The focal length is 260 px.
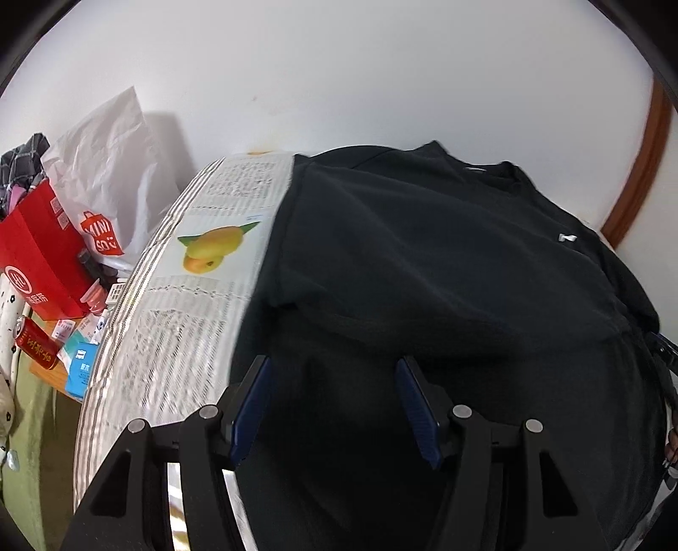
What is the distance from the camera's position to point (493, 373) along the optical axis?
16.1cm

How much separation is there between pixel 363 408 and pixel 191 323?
13.9cm

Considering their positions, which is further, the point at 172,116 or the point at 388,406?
the point at 172,116

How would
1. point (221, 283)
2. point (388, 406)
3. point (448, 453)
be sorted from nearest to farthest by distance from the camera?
point (448, 453)
point (388, 406)
point (221, 283)

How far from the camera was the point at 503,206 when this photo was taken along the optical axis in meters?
0.318

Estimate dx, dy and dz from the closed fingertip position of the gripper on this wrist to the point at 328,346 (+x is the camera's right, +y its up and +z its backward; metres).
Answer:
(-0.004, 0.000, -0.035)

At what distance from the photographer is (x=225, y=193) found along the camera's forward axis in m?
0.282

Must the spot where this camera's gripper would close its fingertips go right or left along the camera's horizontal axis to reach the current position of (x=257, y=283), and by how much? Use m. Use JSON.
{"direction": "left", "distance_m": 0.054}

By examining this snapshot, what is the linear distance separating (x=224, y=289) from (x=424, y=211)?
0.209 meters

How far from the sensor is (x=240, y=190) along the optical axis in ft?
0.939

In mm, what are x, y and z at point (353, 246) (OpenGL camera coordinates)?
(15, 38, -208)

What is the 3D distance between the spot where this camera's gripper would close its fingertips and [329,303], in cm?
5.2

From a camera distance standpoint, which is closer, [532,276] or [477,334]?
[477,334]

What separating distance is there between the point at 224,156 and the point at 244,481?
447mm

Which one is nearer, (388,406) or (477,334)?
(388,406)

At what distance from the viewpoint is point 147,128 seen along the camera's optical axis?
261 mm

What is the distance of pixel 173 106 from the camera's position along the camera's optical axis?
0.281m

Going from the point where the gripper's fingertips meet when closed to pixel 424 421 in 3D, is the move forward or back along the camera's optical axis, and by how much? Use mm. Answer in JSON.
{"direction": "back", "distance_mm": 53}

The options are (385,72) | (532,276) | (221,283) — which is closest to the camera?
(221,283)

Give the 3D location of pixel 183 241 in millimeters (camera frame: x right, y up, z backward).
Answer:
(-153, 53, -228)

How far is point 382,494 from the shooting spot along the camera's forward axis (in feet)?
0.360

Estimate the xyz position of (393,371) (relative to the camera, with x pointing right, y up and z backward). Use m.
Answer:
(0.037, -0.050, -0.159)

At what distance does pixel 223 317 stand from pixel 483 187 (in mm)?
404

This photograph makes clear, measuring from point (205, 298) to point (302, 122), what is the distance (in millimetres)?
309

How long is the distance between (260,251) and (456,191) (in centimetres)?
27.5

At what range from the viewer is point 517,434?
0.203 ft

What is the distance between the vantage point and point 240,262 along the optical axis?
0.215 meters
